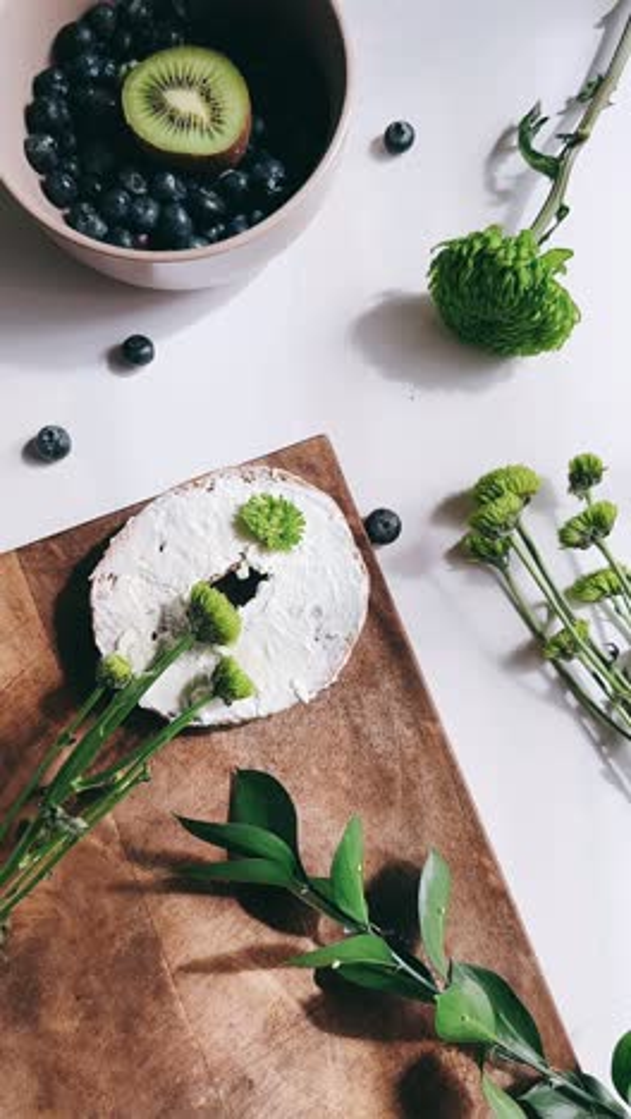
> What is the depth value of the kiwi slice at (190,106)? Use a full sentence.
From the look of it, the kiwi slice at (190,106) is 36.0 inches from the camera.
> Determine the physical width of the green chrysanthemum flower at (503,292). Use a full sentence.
The green chrysanthemum flower at (503,292) is approximately 2.4 inches in width.
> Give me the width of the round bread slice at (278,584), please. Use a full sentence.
The physical width of the round bread slice at (278,584) comes out to 4.1 inches.
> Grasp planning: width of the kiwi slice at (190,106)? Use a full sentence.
The true width of the kiwi slice at (190,106) is 2.1 inches.
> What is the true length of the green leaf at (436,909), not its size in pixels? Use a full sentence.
The maximum extent of the green leaf at (436,909) is roughly 1.8 inches.
